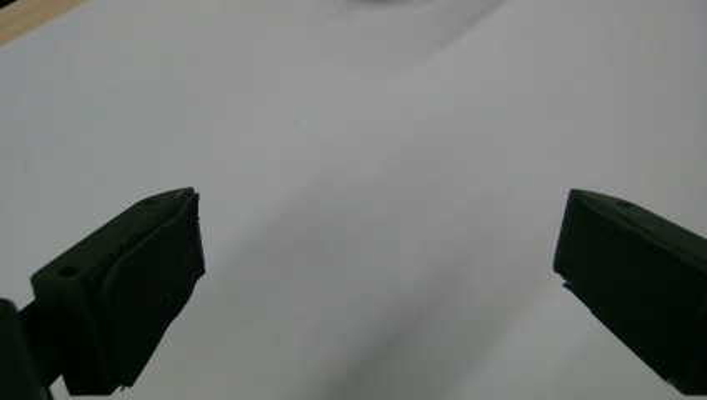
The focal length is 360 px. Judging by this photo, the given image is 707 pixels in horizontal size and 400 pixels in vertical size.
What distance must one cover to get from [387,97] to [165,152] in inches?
5.60

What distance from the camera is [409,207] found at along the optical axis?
0.194 meters

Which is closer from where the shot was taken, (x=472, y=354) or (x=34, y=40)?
(x=472, y=354)

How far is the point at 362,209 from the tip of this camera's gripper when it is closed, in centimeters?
8.4

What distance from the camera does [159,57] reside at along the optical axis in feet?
0.857

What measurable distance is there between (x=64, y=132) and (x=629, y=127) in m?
0.350

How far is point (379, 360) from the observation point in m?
0.162

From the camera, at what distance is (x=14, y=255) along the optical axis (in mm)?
201

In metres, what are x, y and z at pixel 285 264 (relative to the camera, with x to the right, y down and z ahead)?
(-0.035, 0.033, 0.185)

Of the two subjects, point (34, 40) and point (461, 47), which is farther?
point (34, 40)

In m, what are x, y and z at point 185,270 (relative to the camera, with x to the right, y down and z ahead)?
(-0.039, 0.016, 0.083)

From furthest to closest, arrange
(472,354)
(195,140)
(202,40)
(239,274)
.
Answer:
(202,40)
(195,140)
(239,274)
(472,354)

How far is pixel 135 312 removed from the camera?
0.067m

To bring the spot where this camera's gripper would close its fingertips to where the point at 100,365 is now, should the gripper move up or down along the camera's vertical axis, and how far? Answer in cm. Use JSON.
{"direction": "down", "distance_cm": 2.6}

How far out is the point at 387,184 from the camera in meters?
0.201

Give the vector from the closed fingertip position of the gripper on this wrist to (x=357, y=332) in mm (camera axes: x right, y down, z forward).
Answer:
(-8, 59, 56)

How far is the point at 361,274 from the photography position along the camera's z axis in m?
0.180

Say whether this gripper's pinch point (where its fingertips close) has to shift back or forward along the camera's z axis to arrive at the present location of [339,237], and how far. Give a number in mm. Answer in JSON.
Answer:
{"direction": "forward", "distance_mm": 78}

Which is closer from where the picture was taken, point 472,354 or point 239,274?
point 472,354

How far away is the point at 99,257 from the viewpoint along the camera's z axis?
0.201ft

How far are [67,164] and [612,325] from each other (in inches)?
11.14

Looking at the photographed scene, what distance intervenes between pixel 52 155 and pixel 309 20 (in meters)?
0.194

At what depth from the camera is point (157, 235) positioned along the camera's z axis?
73 millimetres

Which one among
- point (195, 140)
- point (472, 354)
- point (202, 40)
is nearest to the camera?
point (472, 354)

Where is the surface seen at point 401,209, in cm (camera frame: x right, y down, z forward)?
(2.5, 0.5, 19.4)

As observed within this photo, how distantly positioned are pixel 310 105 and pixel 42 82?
20.2cm

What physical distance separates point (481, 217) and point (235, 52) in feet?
0.660
